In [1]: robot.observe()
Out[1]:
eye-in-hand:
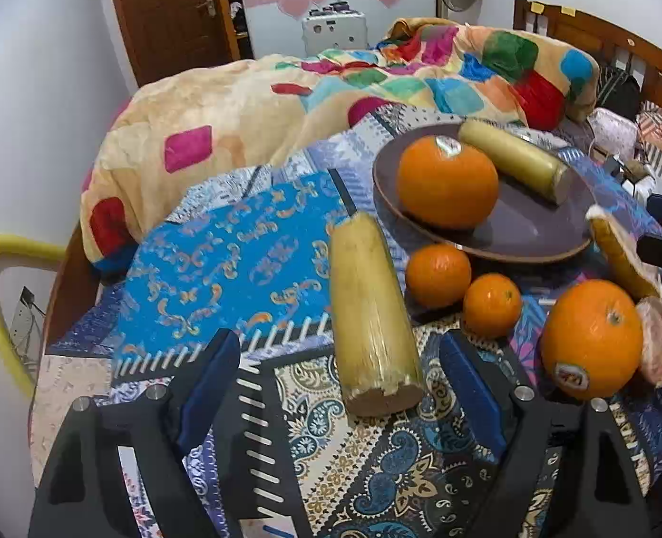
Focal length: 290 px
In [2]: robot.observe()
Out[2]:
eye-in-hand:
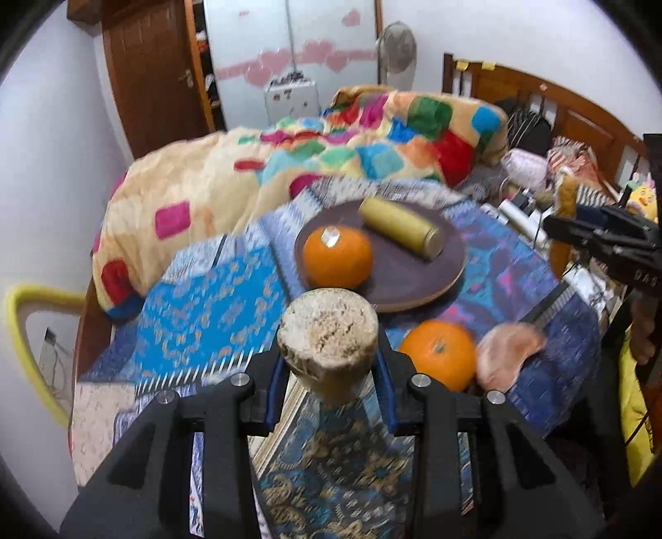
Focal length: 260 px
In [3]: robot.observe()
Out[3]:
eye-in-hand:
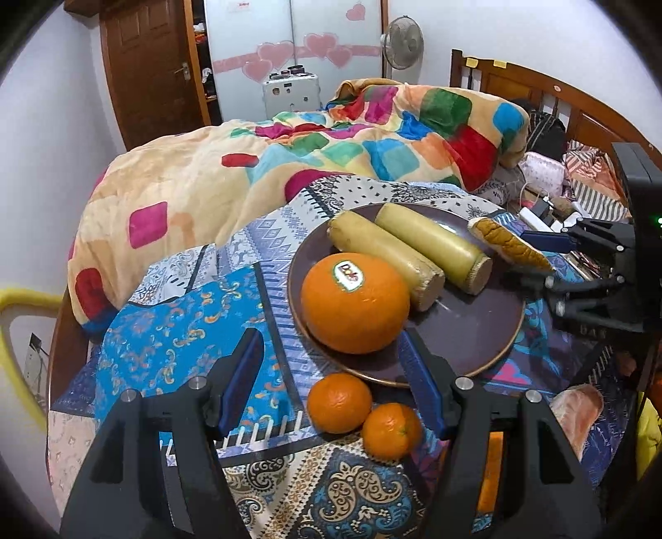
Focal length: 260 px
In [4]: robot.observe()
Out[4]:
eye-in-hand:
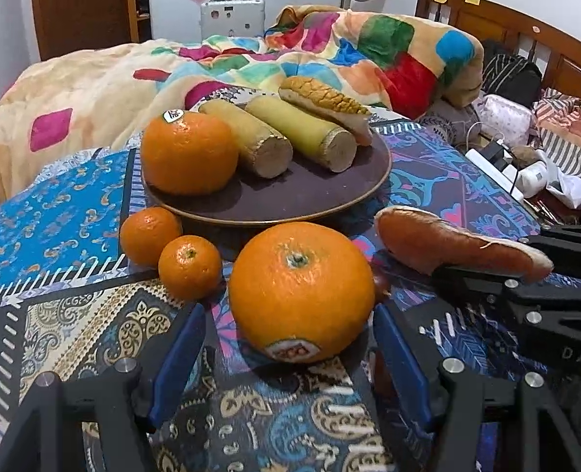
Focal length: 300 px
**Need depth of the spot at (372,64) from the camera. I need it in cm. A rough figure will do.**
The distance between the lens and the spot at (372,64) is 57 cm.

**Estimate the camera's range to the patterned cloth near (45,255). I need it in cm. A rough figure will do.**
The camera is separated from the patterned cloth near (45,255) by 16 cm.

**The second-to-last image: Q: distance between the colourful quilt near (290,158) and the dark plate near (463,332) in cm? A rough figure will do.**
In the real scene, the colourful quilt near (290,158) and the dark plate near (463,332) are separated by 40 cm, point to point.

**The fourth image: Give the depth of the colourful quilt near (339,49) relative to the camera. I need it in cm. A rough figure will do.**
Looking through the camera, the colourful quilt near (339,49) is about 69 cm away.

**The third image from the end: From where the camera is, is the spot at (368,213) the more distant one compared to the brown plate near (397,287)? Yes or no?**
yes

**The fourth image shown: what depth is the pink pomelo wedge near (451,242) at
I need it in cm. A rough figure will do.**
The z-distance from the camera to the pink pomelo wedge near (451,242) is 14 cm.

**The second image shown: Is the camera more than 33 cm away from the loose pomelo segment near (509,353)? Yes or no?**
no

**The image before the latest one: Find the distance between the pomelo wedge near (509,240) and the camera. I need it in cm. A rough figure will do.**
In camera coordinates, the pomelo wedge near (509,240) has a depth of 16 cm.

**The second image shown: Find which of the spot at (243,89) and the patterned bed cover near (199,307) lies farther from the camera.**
Between the patterned bed cover near (199,307) and the spot at (243,89), the one that lies farther from the camera is the spot at (243,89).

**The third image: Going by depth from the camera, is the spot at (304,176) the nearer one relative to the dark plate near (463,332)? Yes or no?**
no

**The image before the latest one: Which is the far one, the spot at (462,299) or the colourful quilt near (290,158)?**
Of the spot at (462,299) and the colourful quilt near (290,158), the more remote from the camera is the colourful quilt near (290,158).

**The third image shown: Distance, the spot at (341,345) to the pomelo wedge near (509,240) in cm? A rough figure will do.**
Taking depth into account, the spot at (341,345) and the pomelo wedge near (509,240) are 15 cm apart.

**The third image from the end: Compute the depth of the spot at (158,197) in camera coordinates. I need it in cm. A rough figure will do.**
From the lens, the spot at (158,197) is about 49 cm away.

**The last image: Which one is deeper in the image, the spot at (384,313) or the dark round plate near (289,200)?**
Of the dark round plate near (289,200) and the spot at (384,313), the one sitting further away is the dark round plate near (289,200).

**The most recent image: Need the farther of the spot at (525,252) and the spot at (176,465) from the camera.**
Between the spot at (525,252) and the spot at (176,465), the greater distance from the camera belongs to the spot at (525,252).

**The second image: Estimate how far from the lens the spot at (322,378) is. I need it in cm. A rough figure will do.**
The camera is separated from the spot at (322,378) by 9 cm.

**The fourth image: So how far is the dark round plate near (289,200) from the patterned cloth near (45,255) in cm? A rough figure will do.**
The Euclidean distance from the dark round plate near (289,200) to the patterned cloth near (45,255) measures 18 cm.

